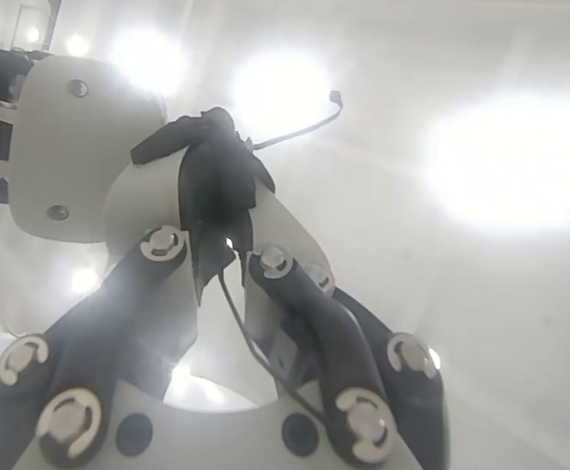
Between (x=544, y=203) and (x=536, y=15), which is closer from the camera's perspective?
(x=536, y=15)

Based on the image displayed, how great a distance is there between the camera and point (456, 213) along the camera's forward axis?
460.3 centimetres

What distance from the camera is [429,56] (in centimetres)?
417.9

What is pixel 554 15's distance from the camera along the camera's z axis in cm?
391.0

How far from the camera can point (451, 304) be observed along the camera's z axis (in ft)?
16.03

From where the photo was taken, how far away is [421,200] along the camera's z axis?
4.62 meters

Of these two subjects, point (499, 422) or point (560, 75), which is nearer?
point (560, 75)

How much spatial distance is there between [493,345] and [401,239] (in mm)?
1465

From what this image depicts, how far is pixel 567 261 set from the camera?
4581mm

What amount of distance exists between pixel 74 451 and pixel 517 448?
19.988 feet

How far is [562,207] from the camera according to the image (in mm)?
4441

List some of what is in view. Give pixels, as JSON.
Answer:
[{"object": "black zip tie", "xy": [301, 129]}]

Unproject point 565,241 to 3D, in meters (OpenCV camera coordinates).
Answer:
(2.812, -0.034, 4.533)

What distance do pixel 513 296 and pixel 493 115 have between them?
1953mm

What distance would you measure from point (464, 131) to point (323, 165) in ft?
5.03

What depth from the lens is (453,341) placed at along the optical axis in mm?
4994

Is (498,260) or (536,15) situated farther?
(498,260)

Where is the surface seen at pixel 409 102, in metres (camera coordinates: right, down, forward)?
(1.365, -1.531, 4.353)
